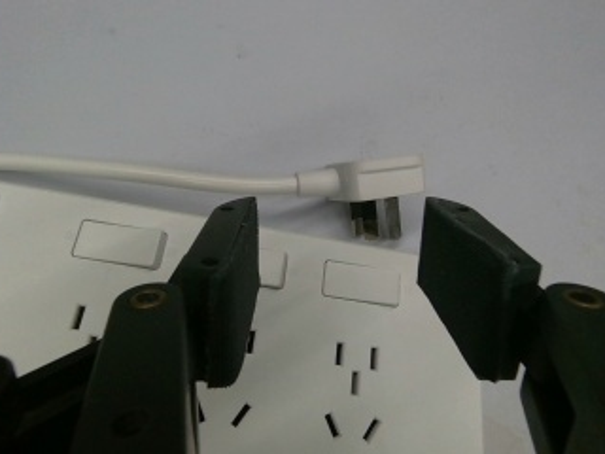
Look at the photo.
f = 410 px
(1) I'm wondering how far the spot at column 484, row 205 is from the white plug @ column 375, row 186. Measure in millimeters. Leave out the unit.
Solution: 75
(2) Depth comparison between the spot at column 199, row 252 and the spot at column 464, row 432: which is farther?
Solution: spot at column 464, row 432
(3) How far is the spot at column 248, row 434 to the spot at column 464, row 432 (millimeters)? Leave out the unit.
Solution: 75
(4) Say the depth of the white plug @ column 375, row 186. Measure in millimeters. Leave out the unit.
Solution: 161
